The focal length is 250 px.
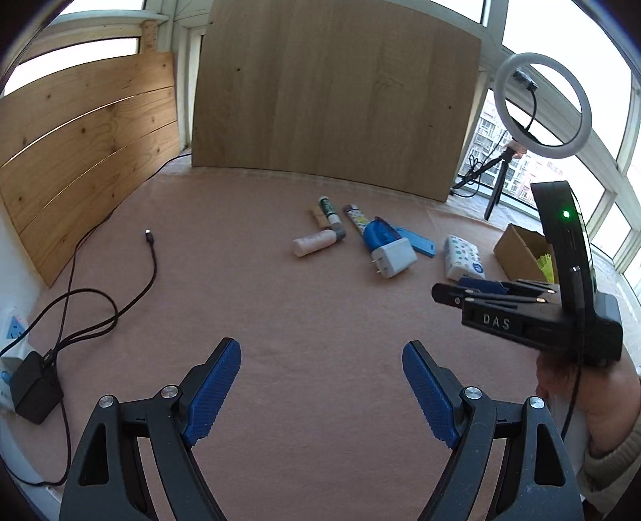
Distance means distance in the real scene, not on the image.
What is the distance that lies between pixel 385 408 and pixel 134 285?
0.283 m

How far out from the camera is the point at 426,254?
12.89 inches

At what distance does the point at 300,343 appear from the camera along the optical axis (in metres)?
0.211

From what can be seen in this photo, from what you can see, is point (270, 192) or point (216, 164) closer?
point (270, 192)

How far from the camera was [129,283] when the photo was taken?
0.713 ft

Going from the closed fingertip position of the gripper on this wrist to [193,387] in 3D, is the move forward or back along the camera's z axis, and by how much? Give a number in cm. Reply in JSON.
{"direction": "back", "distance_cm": 5.9}

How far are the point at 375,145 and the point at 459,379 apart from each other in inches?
16.27

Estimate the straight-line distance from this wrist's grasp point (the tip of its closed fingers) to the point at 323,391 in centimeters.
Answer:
8.0

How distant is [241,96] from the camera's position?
36.0 cm

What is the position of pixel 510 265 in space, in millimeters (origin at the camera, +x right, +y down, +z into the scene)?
(316, -12, 322)

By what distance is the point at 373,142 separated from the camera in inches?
16.36

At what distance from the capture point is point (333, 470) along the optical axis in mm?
137

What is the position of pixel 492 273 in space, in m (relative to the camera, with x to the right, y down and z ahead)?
(0.276, 0.002, 0.327)

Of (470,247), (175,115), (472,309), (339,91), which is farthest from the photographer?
(175,115)

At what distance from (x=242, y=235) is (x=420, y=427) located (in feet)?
0.949

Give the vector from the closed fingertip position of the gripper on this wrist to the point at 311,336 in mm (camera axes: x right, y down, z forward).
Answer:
(-8, 23, 86)

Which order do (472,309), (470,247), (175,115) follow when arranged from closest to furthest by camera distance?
(472,309), (470,247), (175,115)

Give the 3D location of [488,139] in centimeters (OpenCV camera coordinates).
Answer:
(43.4, -34.6, 45.9)

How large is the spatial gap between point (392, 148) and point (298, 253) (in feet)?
1.004

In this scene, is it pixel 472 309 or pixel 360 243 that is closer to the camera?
pixel 472 309

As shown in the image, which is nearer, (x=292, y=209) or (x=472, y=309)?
(x=472, y=309)

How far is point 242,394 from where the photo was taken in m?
0.170

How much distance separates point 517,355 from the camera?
223mm

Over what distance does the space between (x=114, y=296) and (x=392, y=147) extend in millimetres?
505

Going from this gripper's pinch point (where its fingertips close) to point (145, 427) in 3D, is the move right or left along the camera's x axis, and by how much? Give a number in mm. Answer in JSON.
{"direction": "left", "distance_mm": 58}

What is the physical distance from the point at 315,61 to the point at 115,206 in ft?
1.439

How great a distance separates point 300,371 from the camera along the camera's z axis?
0.192m
